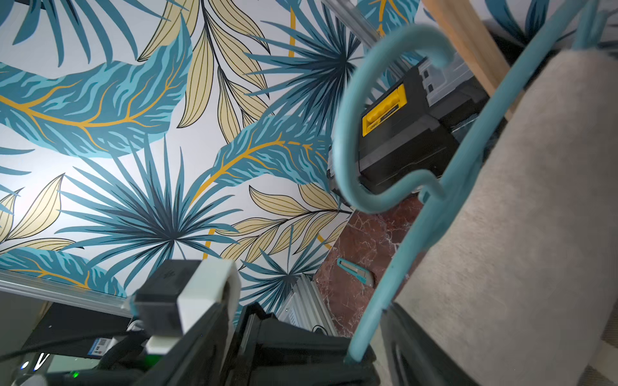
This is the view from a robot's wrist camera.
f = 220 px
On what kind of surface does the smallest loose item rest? On a reddish-brown marble-patterned surface
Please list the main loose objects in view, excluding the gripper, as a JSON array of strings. ["teal hanger", "teal utility knife", "black case with a yellow label", "wooden bar"]
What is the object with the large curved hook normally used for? Hanging clothes
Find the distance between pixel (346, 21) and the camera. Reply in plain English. Pixel (346, 21) has a depth from the camera of 59.4 cm.
